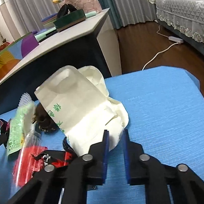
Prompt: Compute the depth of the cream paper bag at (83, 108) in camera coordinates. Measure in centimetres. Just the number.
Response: 15

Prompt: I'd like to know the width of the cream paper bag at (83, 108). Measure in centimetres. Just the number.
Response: 8

